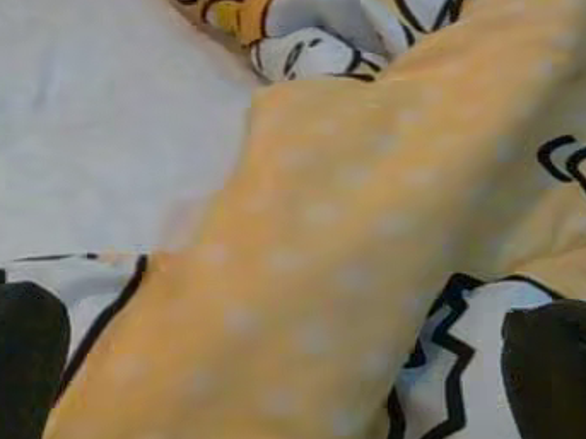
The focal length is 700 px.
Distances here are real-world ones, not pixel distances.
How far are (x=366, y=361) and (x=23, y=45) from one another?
19.62 inches

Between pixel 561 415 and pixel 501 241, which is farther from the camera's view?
pixel 501 241

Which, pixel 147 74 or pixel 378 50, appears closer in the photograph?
pixel 378 50

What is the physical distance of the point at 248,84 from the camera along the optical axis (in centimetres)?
53.8

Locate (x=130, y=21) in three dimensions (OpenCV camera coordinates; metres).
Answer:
(-0.148, -0.180, 0.651)

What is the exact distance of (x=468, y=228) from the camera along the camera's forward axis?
0.292 meters

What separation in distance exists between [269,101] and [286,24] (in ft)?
0.625

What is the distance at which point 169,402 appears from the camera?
0.765 ft

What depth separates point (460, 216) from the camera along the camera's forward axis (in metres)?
0.288

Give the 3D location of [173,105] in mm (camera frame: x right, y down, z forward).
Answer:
(-87, -82, 516)

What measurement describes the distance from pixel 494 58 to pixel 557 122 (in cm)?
4.5

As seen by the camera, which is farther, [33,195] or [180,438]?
[33,195]

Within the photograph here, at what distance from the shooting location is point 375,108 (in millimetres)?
326

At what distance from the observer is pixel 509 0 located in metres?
0.370

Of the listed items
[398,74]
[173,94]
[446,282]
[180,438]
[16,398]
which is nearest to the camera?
[16,398]

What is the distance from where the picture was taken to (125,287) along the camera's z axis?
0.333 m

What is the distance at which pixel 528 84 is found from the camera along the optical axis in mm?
329

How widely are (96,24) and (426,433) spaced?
521 mm

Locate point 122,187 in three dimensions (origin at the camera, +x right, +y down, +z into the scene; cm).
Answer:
(-10.6, -2.0, 43.4)

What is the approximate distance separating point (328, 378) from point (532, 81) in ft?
0.566

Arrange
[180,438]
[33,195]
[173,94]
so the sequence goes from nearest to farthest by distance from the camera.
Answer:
1. [180,438]
2. [33,195]
3. [173,94]

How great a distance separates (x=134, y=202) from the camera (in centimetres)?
42.0

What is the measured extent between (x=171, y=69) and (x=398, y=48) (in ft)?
0.644
